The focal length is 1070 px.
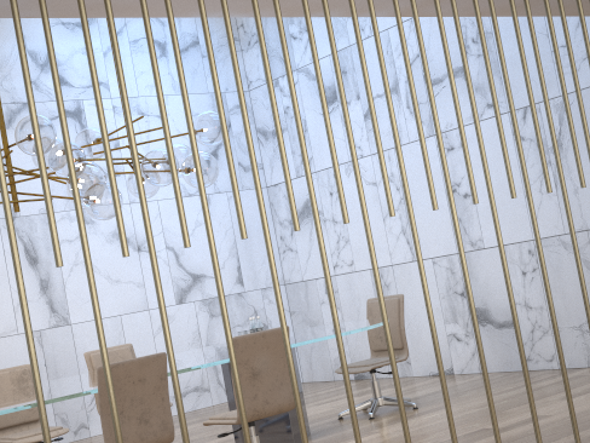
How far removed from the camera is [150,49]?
3.66 metres

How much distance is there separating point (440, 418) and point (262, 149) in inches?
227

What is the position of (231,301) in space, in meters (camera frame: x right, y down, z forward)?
(-0.77, 0.98, 13.00)

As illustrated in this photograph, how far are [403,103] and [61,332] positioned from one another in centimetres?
445

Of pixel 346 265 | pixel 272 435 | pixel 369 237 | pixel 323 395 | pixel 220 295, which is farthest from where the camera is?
pixel 346 265

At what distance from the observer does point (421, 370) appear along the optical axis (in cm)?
1179

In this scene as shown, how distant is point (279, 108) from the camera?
13.2 meters

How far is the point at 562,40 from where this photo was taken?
32.4 ft

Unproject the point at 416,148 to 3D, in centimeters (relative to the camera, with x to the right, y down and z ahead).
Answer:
(128, -77, 1146)

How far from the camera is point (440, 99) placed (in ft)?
36.5

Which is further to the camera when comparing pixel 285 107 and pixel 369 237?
pixel 285 107

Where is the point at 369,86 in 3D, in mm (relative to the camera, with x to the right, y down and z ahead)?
(291, -530, 4242)

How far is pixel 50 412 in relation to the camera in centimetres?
1137

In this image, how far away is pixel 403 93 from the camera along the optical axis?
37.8 ft

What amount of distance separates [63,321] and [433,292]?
4022mm

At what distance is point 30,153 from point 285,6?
3.00 m

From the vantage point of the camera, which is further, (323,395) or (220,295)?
(323,395)

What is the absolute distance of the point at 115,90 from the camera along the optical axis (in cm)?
1247

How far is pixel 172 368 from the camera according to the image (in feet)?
11.5

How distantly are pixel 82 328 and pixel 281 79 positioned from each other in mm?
3888

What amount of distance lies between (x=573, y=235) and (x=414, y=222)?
97 centimetres

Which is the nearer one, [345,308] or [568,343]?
[568,343]

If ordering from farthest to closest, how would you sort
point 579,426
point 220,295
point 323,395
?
point 323,395 → point 579,426 → point 220,295
